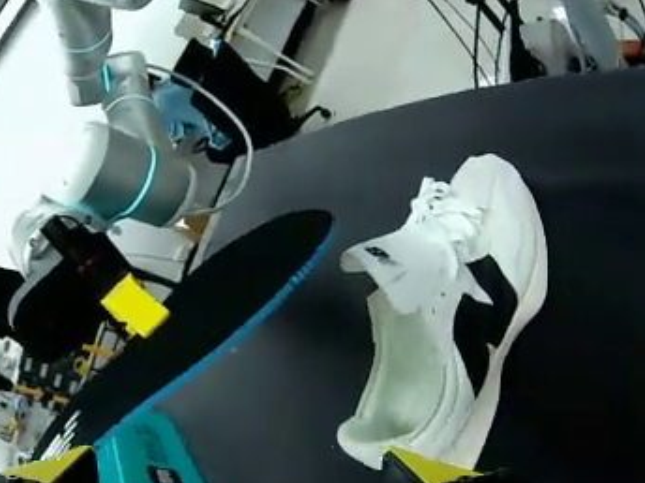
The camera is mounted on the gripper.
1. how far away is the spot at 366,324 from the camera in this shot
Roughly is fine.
46 cm
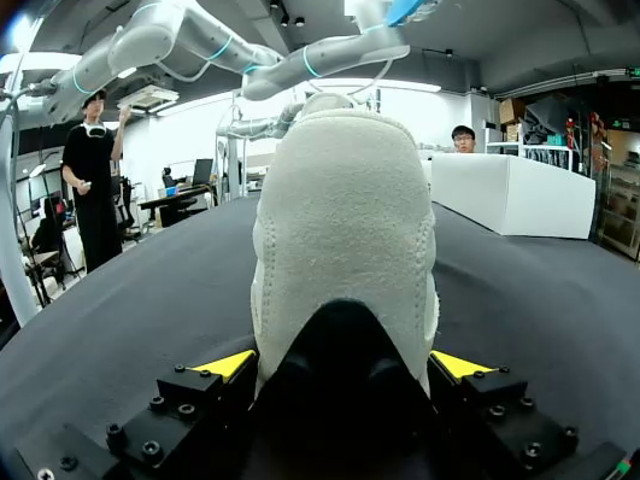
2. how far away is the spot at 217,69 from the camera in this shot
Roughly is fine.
388 cm
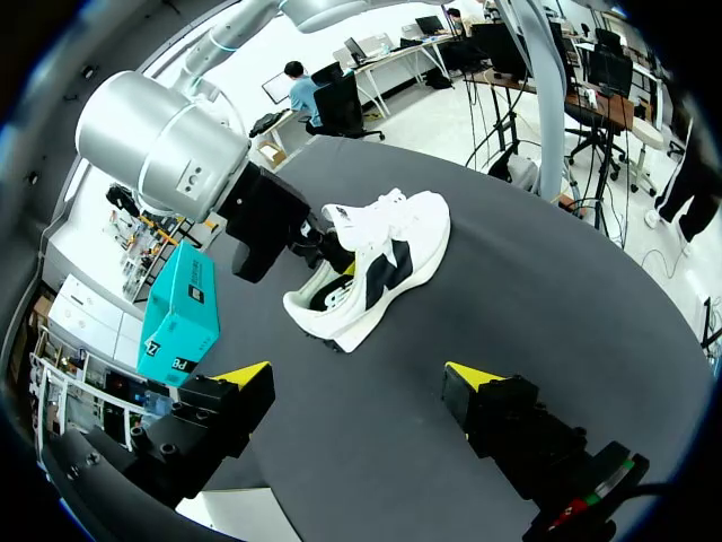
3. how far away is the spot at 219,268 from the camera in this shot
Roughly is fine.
73 cm
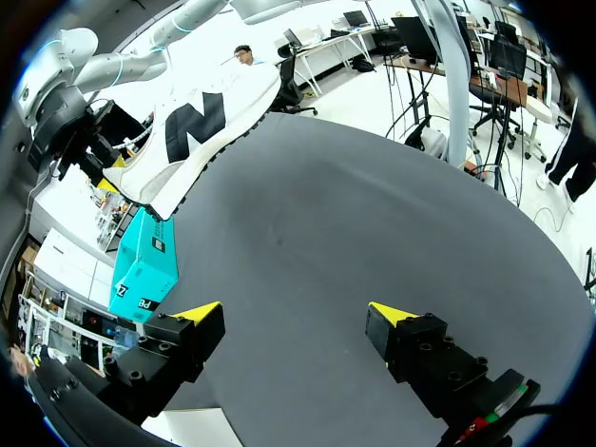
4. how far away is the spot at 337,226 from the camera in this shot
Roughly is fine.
37 cm
